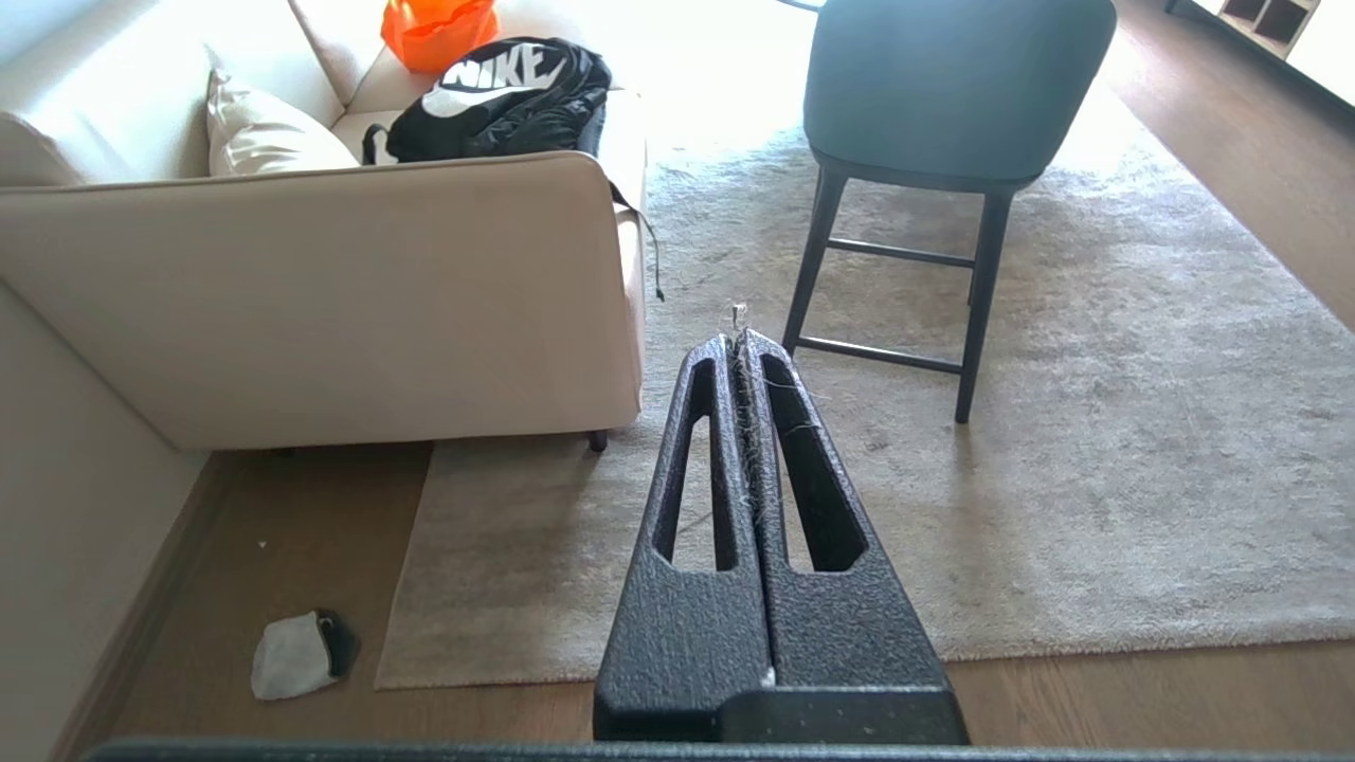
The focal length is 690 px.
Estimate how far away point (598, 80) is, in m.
1.355
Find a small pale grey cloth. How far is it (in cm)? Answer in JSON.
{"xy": [291, 656], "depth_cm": 108.4}
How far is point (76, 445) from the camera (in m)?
1.038
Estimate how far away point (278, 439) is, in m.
1.204
